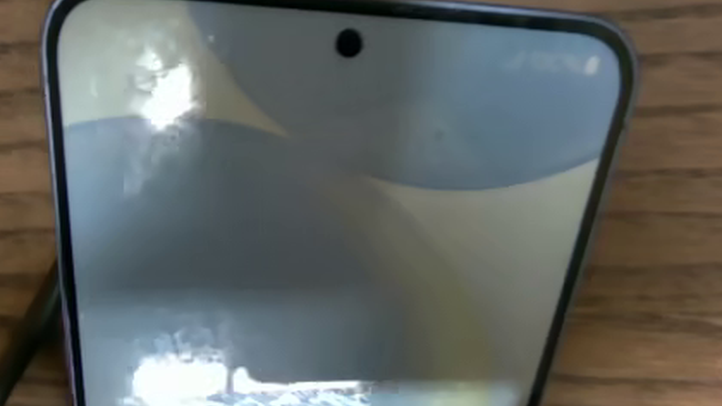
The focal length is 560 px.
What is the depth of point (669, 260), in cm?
9.1
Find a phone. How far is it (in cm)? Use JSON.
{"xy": [332, 152], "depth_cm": 7.4}
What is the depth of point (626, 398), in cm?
10.1
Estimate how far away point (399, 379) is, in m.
0.088
